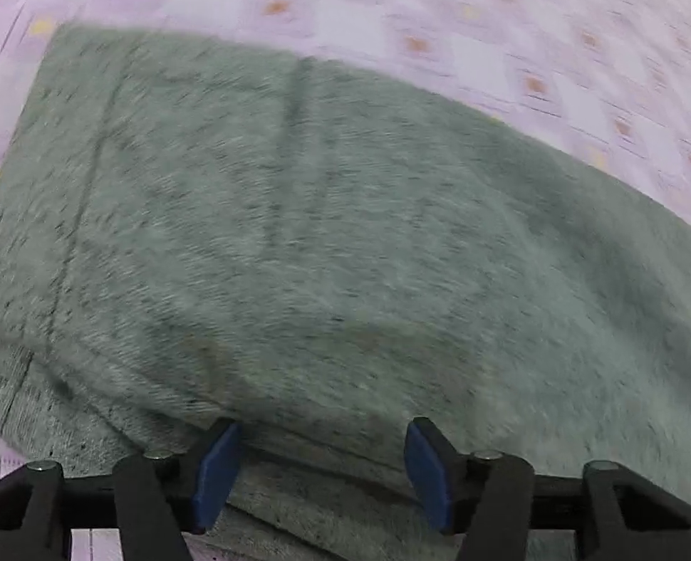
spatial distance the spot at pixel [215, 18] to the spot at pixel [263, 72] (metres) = 0.06
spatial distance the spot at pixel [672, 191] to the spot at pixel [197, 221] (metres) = 0.30
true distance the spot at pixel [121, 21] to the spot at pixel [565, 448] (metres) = 0.26
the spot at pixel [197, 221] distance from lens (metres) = 0.16
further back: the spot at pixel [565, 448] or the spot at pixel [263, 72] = spot at pixel [263, 72]
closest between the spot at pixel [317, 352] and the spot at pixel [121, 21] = spot at pixel [317, 352]
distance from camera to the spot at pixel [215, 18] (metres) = 0.23
